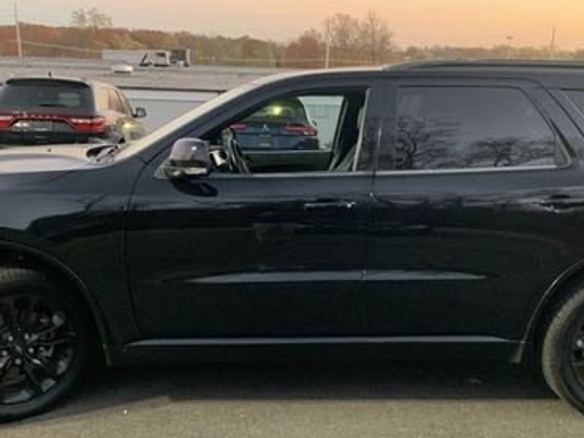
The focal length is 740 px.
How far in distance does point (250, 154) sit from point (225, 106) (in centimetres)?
110

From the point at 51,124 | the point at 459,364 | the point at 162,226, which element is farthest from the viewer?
the point at 51,124

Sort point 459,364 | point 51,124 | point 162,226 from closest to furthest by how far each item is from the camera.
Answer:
1. point 162,226
2. point 459,364
3. point 51,124

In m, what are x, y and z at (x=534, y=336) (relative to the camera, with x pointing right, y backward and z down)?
(1.30, -3.86, 0.63)

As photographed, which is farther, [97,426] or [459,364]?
[459,364]

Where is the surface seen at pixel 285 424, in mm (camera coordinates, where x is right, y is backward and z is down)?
(-31, -3753, 1051)

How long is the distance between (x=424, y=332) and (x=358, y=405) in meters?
0.56

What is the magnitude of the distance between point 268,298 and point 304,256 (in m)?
0.28

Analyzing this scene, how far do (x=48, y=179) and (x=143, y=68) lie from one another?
40095 mm

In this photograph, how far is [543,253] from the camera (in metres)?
3.72

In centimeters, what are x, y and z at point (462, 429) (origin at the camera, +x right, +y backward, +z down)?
(88, -370, 108)

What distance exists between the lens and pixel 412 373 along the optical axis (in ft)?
14.5

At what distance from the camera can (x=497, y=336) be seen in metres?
3.83

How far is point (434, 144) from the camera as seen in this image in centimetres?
377

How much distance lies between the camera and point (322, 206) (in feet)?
12.1

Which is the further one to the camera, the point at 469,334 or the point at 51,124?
the point at 51,124

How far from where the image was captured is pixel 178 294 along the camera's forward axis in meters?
3.76

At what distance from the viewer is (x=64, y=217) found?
3687 millimetres

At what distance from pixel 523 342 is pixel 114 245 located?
2172mm

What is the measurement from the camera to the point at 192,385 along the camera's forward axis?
4.26m

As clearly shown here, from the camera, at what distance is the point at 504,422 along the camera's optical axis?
378 centimetres

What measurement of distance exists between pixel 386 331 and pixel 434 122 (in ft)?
3.65
